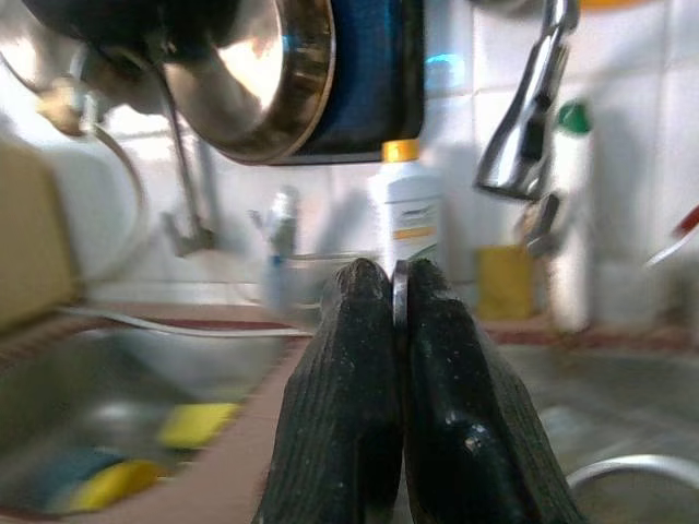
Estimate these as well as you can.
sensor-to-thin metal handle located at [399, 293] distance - 8.3 cm
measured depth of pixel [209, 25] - 50.8 cm
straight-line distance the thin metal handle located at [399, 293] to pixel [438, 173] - 42.3 cm
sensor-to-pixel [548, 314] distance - 49.1 cm
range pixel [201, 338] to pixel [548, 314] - 45.2 cm
